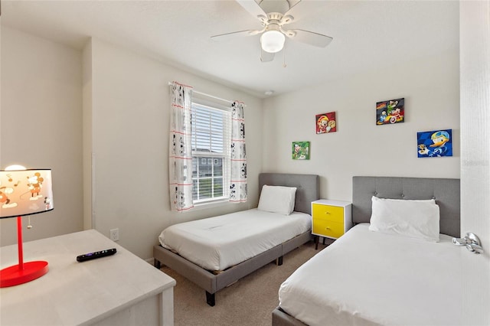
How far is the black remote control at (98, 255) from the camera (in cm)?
115.5
